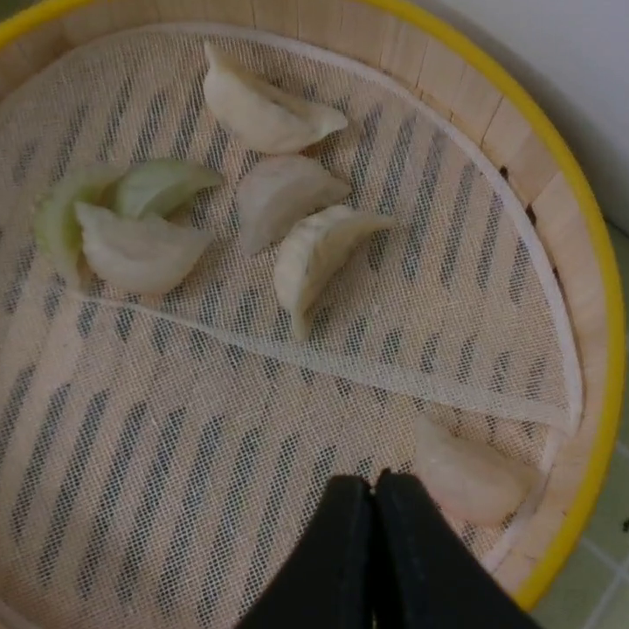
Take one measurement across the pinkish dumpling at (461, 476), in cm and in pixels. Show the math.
Actual size ≈ 4.0 cm
Edges: (414, 454), (520, 505)
Apparent size = √((520 − 414)² + (505 − 454)²) = 118 px
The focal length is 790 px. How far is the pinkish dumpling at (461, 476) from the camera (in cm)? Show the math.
Depth = focal length × actual size / apparent size = 790 × 4.0 / 118 = 26.8 cm
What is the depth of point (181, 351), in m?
0.28
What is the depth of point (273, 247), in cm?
29.4
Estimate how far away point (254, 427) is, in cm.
28.0
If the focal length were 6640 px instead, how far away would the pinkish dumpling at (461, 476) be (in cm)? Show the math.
Depth = focal length × actual size / apparent size = 6640 × 4.0 / 118 = 225.1 cm
